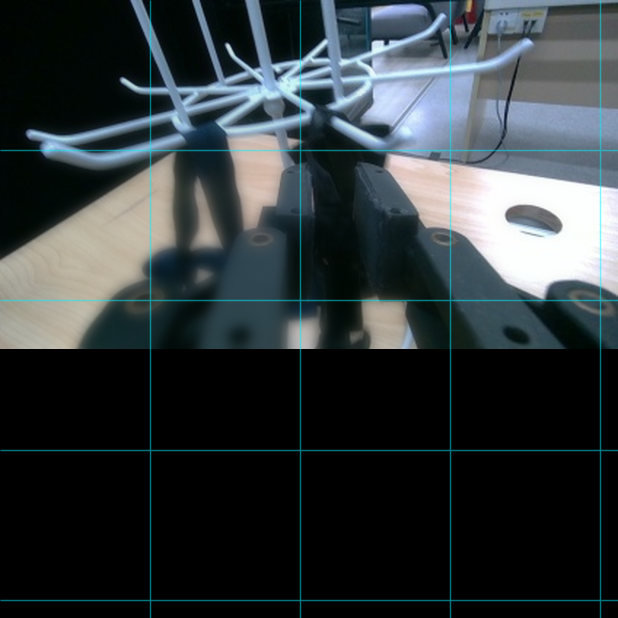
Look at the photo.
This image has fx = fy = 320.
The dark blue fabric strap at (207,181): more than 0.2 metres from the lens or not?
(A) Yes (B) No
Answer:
B
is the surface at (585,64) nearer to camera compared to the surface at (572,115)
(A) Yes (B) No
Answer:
A
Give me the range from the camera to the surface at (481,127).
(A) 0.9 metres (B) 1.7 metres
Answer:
B
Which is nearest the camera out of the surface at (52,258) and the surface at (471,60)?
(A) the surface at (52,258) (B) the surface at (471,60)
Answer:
A
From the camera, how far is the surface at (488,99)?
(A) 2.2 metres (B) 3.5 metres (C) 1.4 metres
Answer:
C
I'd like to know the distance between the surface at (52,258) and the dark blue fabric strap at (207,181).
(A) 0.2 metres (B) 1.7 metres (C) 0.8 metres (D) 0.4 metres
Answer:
D
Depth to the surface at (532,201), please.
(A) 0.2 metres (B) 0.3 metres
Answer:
B
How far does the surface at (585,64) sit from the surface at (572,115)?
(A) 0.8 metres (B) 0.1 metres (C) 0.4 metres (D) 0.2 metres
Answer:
A
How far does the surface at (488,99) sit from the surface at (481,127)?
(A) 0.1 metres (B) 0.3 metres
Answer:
B
